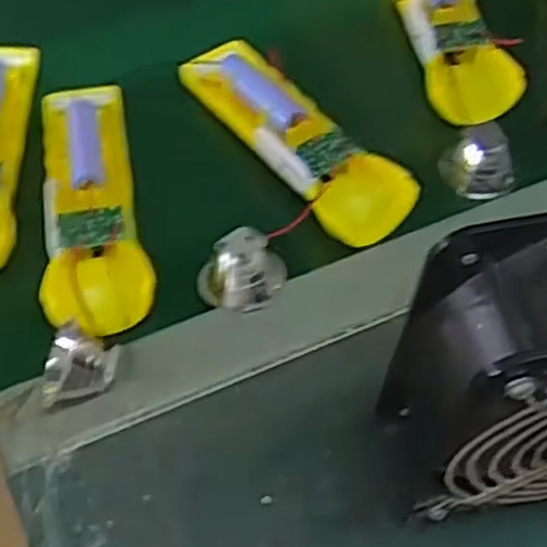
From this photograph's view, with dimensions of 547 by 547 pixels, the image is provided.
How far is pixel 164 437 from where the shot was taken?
0.369m

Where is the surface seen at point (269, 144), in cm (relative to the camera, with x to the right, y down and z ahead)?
(-0.2, -6.6, 43.1)

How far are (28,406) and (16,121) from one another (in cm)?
17.0

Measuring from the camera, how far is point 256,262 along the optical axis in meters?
0.397

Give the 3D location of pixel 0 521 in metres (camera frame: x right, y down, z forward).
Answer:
(-0.117, 0.106, 0.341)

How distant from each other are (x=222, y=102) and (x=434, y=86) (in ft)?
0.374

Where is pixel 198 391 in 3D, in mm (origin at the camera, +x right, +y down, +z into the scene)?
(-36, 56, 385)

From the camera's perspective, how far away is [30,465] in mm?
357

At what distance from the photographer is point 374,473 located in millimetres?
359

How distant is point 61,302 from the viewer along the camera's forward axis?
1.257 ft

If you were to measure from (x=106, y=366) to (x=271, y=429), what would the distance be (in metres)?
0.080

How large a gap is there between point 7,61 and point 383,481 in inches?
12.09

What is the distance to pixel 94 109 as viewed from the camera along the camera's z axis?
448mm

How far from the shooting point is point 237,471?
35.8 centimetres

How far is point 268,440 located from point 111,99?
0.214 meters

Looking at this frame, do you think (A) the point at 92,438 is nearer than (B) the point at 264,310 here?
Yes

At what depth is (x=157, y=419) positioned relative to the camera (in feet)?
1.227

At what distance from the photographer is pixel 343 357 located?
0.382m

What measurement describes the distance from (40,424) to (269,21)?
1.038 feet
